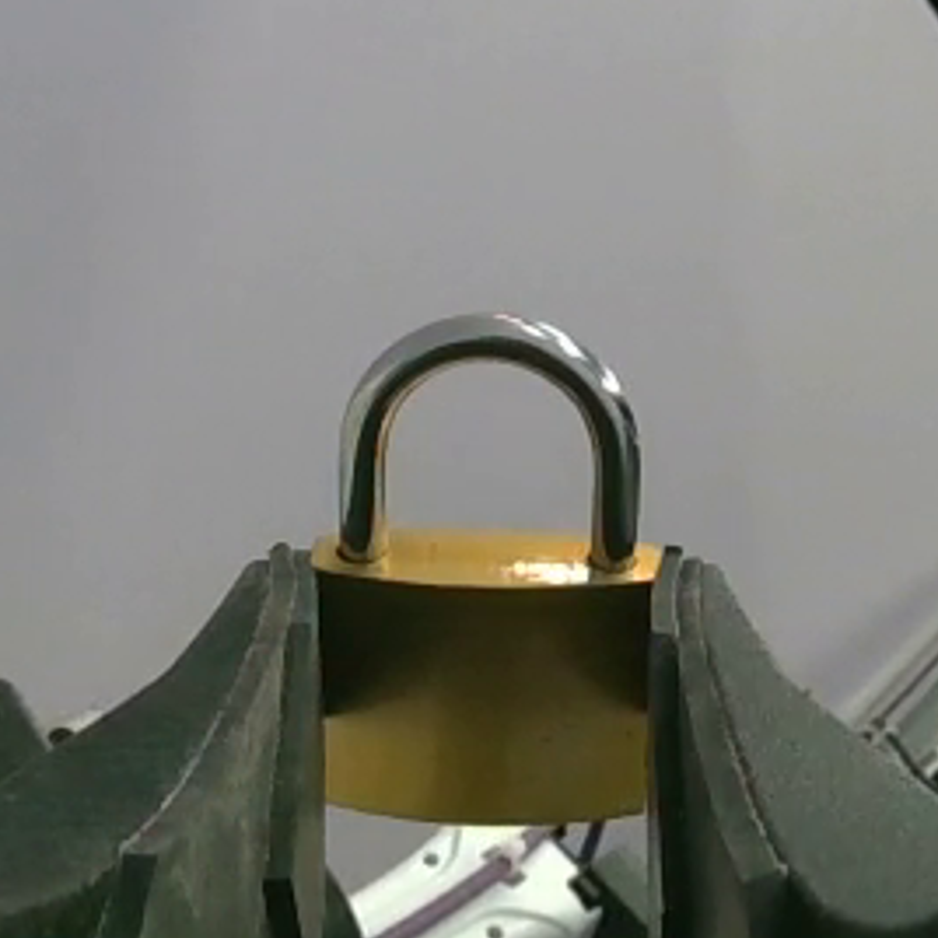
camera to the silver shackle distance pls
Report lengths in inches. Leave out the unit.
5.2
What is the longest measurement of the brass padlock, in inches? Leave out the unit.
2.1
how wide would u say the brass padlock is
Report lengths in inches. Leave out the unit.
1.4
